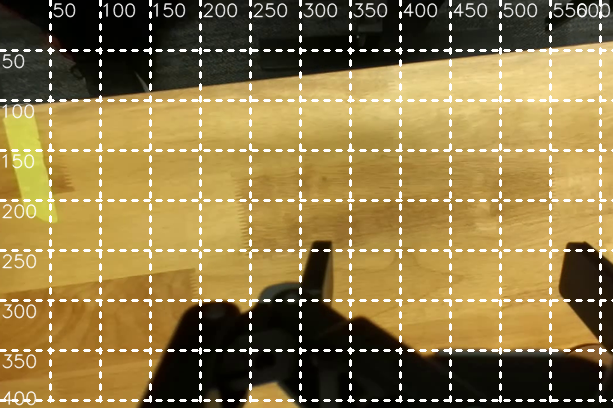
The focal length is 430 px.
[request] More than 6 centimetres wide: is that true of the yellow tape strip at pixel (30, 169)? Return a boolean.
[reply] False
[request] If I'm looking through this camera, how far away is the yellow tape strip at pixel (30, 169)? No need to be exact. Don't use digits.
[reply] Thirty-five centimetres
